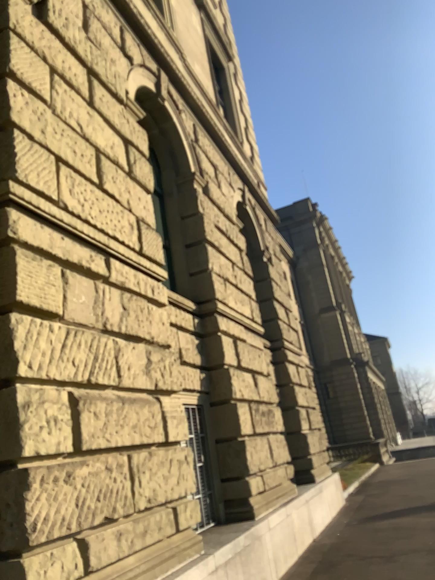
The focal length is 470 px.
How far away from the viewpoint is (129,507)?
376cm

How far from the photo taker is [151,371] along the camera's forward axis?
4.76 metres

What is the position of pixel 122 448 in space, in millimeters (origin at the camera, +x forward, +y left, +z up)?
(3955, 783, -1371)

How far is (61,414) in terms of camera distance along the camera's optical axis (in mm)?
3369

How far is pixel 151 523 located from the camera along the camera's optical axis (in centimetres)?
403

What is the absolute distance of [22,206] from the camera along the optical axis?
141 inches

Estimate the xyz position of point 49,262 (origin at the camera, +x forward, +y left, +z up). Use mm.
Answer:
(3729, 1308, 165)

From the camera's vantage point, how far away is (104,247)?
4590 millimetres

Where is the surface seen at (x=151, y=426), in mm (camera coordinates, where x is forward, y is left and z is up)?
(4496, 612, -1345)

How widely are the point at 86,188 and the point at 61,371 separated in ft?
6.23

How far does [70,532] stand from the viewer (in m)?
3.12

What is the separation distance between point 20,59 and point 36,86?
0.24m

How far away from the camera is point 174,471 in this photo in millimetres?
4691

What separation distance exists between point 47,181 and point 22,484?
236 cm

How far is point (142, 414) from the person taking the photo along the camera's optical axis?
4383 mm
